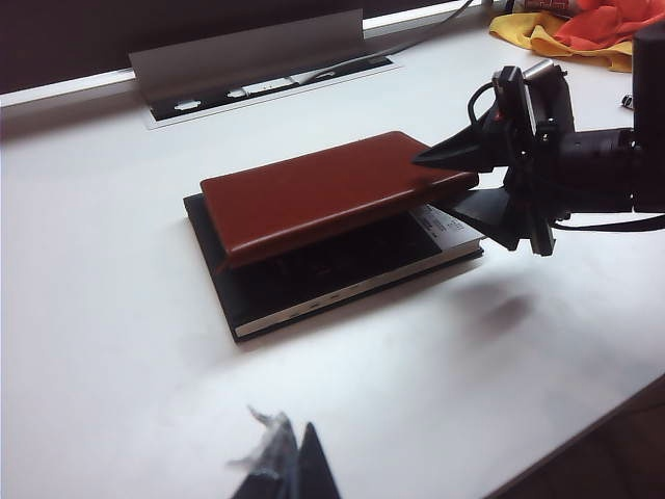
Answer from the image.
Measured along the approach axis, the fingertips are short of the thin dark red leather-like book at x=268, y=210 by 0.308 m.
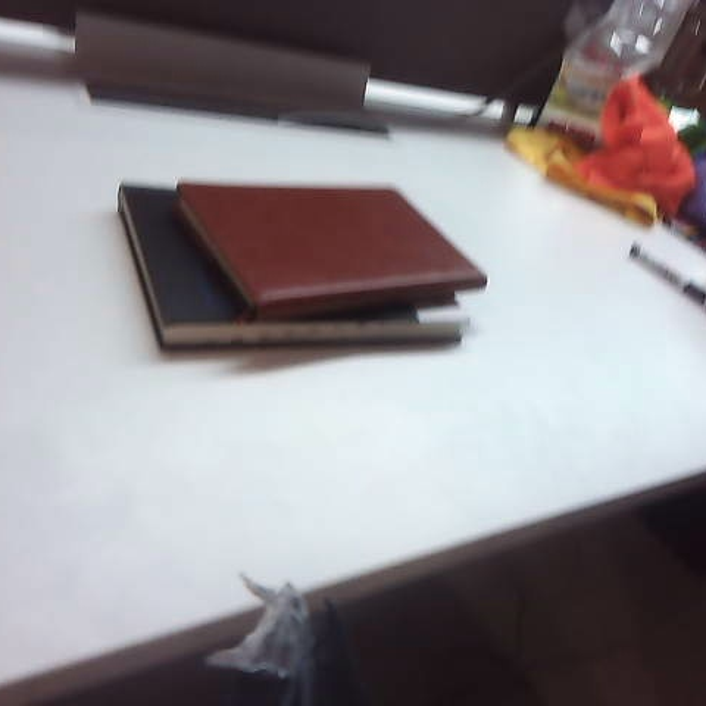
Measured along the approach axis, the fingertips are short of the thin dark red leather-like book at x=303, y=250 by 0.403 m.
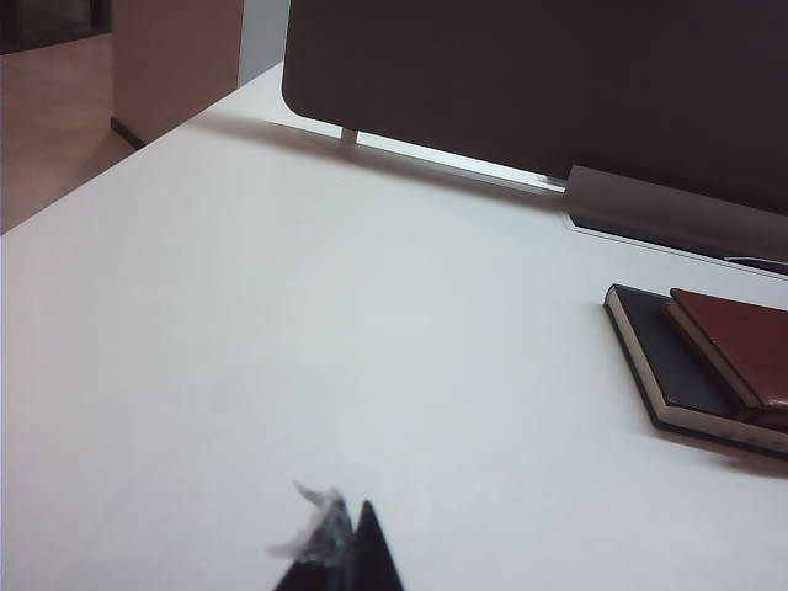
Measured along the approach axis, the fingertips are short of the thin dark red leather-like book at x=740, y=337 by 0.305 m.
